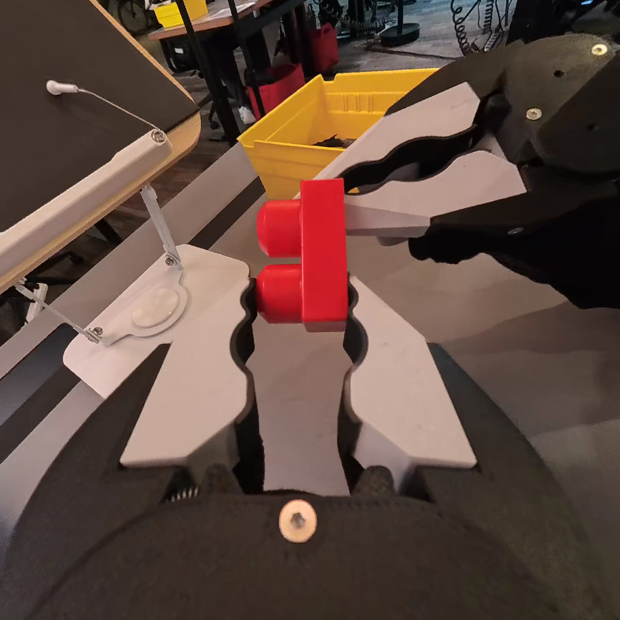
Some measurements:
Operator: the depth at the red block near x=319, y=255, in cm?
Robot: 12.4 centimetres
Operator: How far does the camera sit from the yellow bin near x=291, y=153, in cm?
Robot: 38.4 centimetres
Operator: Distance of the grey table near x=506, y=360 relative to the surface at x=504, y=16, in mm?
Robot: 3573 millimetres
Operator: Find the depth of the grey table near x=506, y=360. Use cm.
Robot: 26.6 centimetres
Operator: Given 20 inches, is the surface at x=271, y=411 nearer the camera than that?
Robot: yes
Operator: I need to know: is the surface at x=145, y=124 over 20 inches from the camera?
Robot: no
